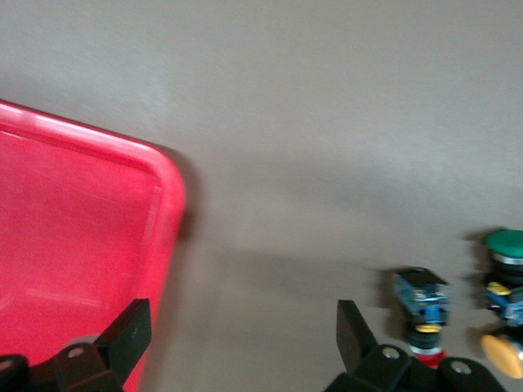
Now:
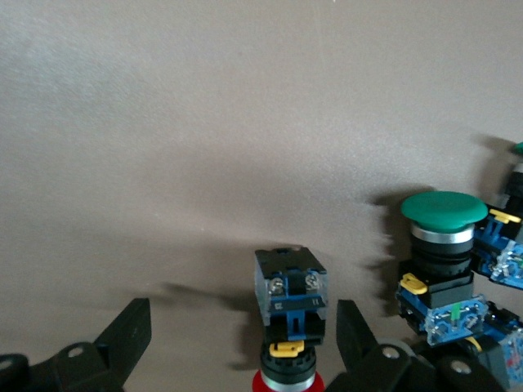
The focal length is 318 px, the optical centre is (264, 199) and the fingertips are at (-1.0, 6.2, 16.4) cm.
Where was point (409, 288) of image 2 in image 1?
[493, 291]
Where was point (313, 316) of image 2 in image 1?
[440, 309]
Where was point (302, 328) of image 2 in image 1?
[435, 316]
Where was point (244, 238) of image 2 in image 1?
[388, 265]
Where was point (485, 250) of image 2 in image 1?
out of view
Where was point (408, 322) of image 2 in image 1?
[493, 312]
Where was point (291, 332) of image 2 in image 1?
[429, 319]
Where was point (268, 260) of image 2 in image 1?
[409, 278]
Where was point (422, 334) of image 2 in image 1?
[503, 320]
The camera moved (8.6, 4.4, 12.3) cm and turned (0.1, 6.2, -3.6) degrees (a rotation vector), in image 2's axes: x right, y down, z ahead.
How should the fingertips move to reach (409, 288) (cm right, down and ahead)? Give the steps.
Same point in image 1: (493, 291)
Lens distortion: small, but there's too little parallax to triangulate reliably
Depth by eye ~ 16.5 cm
Right of the camera = (x - centre x) * depth / focal length = (409 - 264) * 16.5 / 318 = 7.5 cm
Down from the camera = (y - centre y) * depth / focal length = (288 - 199) * 16.5 / 318 = 4.6 cm
From the fingertips = (right, down, depth) - fingertips = (7.5, 4.6, 16.5) - (-1.0, 6.2, 16.4) = (8.5, -1.6, 0.1) cm
Is that point where the fingertips would close? no
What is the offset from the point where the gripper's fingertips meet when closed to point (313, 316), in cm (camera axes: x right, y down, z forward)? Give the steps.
Same point in image 1: (440, 309)
Lens distortion: small
Without the rotation = (440, 309) rotated by (-0.1, -6.2, 3.6) degrees = (391, 313)
Parallax in x = 391 - 313 = 78 px
Pixels from centre = 391 - 264 = 127 px
Depth = (focal length * move right - pixels from centre * move ahead) / parallax = (318 * 8.6 - 127 * 12.3) / 78 = (2734.8 - 1562.1) / 78 = 1172.7 / 78 = 15.0 cm
Right of the camera = (x - centre x) * depth / focal length = (313 - 264) * 15.0 / 318 = 2.3 cm
Down from the camera = (y - centre y) * depth / focal length = (316 - 199) * 15.0 / 318 = 5.5 cm
From the fingertips = (right, down, depth) - fingertips = (2.3, 5.5, 15.0) - (-1.0, 6.2, 16.4) = (3.3, -0.7, -1.4) cm
Is that point where the fingertips would close? maybe
